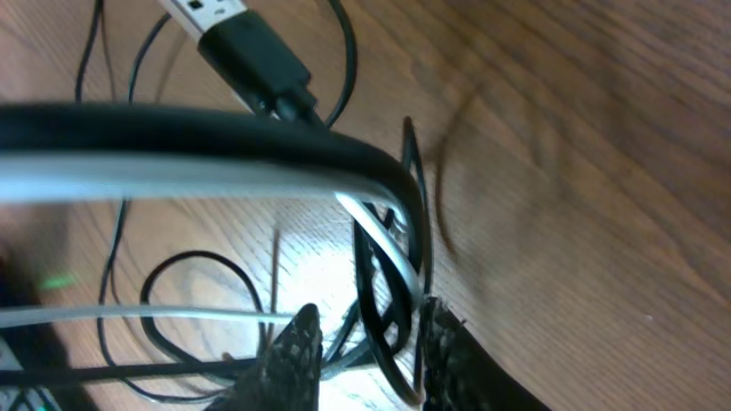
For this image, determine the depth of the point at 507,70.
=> 21.6cm.
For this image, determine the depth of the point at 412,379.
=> 22.9cm.
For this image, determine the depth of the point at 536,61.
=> 21.1cm.
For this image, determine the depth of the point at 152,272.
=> 30.5cm.
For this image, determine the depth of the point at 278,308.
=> 26.5cm.
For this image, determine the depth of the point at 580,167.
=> 20.3cm.
